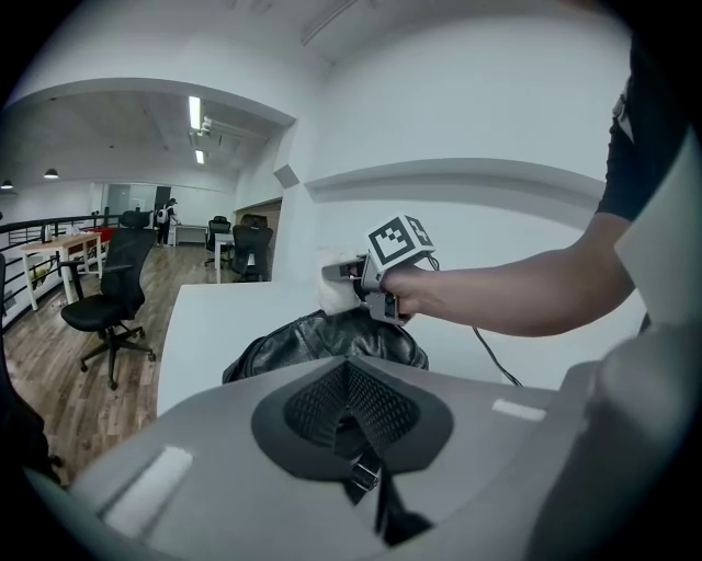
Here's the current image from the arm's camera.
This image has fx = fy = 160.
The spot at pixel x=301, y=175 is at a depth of one hundred thirty-six centimetres.
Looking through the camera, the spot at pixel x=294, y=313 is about fifty-five centimetres away.
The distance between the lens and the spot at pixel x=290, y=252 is one hundred fifty-one centimetres.
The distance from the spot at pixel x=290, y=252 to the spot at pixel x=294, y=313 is one hundred eight centimetres.
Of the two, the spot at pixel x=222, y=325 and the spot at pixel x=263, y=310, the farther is the spot at pixel x=263, y=310.
